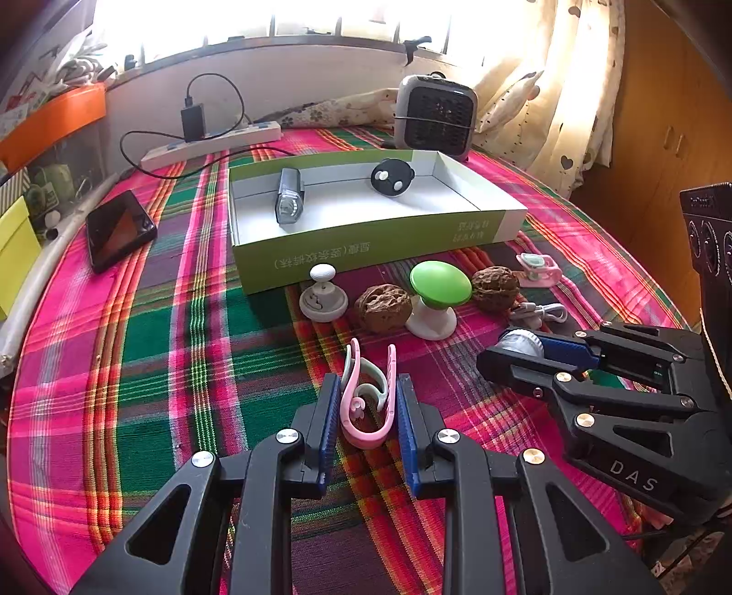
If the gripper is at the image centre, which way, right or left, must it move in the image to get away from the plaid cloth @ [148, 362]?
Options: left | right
right

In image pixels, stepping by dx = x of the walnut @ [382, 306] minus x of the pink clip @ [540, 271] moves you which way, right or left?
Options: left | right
left

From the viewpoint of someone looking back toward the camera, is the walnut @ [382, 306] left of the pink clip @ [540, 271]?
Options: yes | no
no

